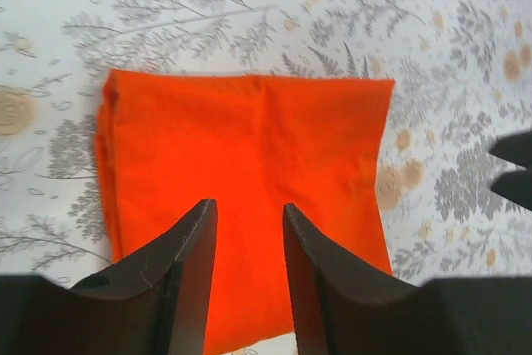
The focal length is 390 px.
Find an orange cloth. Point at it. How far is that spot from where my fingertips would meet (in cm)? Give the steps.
Where the fingertips would meet: pixel (246, 210), depth: about 14.9 cm
Orange cloth: pixel (254, 143), depth: about 29.3 cm
Ahead = object depth - fingertip depth = 29.3 - 14.9 = 14.4 cm
Right of the fingertips: about 0.5 cm
Down from the fingertips: about -3.2 cm
Distance = sqrt(ahead^2 + right^2 + down^2) = sqrt(14.4^2 + 0.5^2 + (-3.2)^2) = 14.8 cm
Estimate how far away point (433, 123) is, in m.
0.432
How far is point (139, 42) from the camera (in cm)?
27.2
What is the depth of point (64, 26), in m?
0.249
